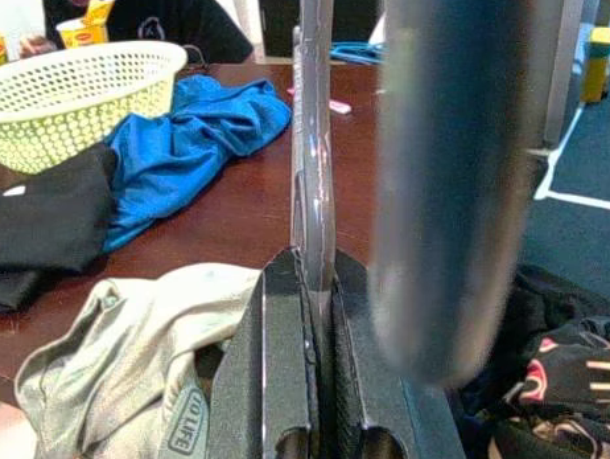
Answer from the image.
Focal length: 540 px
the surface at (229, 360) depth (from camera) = 7.9 cm
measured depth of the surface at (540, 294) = 75.2 cm
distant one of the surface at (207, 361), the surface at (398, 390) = the surface at (207, 361)
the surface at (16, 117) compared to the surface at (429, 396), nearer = the surface at (429, 396)
